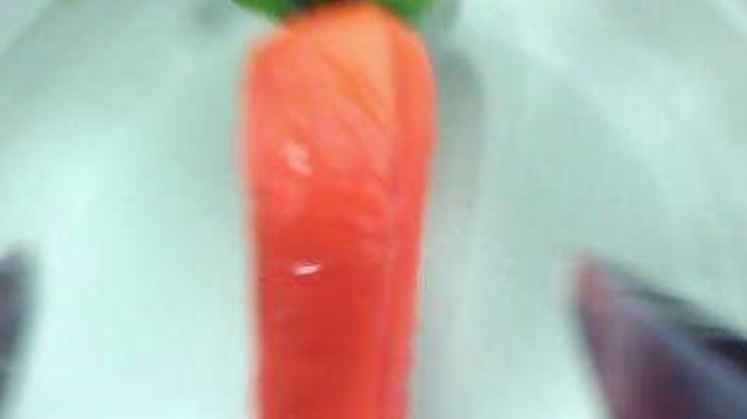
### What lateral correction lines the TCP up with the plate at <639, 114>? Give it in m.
Should be 0.068m right.

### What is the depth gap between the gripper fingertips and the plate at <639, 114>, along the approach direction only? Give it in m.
Something like 0.048m.

